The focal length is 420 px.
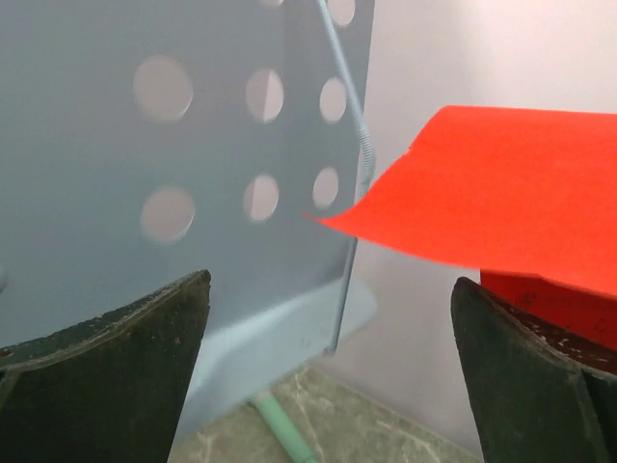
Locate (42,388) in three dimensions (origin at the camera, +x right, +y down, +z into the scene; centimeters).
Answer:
(-4.4, 2.6, 7.2)

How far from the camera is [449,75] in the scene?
629 millimetres

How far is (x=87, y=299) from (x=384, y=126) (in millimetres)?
631

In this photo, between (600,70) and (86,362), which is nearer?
(86,362)

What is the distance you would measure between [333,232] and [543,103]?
0.51 m

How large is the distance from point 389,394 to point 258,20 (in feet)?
2.53

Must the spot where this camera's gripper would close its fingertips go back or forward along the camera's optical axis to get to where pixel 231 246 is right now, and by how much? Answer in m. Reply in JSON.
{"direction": "forward", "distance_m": 0.031}

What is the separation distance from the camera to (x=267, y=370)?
0.17 meters

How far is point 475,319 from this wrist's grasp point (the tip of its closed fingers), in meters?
0.05

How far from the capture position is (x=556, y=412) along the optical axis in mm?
71

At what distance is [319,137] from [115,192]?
0.10m

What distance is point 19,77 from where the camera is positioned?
4.50 inches

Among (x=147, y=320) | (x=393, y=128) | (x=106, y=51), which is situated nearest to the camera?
(x=147, y=320)

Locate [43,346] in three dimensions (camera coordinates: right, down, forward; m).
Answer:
(-0.053, 0.023, 0.088)

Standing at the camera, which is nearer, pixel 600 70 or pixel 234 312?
pixel 234 312

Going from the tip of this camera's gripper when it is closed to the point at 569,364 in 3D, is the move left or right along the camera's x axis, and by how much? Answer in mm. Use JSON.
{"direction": "right", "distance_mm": 39}

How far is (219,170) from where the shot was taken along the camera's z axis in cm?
16.7

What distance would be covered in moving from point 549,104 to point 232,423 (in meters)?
0.70

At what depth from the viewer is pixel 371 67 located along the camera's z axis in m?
0.70

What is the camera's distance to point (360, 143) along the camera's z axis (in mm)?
229

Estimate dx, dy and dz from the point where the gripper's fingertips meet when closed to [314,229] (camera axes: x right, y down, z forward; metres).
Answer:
(-0.004, -0.020, 0.068)

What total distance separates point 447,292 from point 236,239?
58.8 cm

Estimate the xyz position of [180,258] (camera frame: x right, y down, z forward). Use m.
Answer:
(-0.048, 0.010, 0.163)

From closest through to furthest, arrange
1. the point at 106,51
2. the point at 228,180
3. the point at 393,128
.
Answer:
the point at 106,51
the point at 228,180
the point at 393,128

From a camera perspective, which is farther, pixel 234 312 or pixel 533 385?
pixel 234 312

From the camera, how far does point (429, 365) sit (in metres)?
0.74

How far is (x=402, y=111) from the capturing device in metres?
0.68
